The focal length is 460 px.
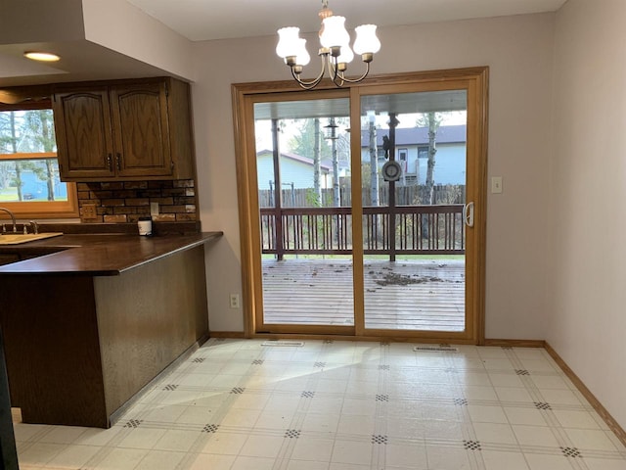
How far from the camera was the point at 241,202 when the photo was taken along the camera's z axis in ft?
11.8

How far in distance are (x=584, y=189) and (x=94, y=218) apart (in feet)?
11.6

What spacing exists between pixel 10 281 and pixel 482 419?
263cm

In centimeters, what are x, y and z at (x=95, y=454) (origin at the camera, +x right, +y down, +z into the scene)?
(-106, 107, 224)

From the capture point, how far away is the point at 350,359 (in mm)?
3273

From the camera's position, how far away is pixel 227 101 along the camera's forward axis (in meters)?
3.52

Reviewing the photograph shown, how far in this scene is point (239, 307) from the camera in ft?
12.3

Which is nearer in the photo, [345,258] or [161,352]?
[161,352]

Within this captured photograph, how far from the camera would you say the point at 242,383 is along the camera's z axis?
2.95m

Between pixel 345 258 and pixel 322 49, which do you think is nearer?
pixel 322 49

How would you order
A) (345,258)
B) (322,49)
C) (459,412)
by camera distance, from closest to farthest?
(322,49), (459,412), (345,258)

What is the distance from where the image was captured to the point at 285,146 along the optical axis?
362cm

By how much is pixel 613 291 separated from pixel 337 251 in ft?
6.27

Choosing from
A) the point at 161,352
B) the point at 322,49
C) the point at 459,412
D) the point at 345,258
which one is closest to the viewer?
the point at 322,49

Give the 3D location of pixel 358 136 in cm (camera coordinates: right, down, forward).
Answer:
(34, -74, 345)

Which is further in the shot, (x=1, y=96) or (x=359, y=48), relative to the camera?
(x=1, y=96)

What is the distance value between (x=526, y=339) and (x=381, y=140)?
1.82m

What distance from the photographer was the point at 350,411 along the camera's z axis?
2.56 m

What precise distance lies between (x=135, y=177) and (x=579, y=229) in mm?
2973

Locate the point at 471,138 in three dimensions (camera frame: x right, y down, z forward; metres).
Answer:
(1.14, -0.69, 3.30)

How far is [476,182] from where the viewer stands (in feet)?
10.8

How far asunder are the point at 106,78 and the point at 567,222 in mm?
3248

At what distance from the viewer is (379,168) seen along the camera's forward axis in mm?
3467
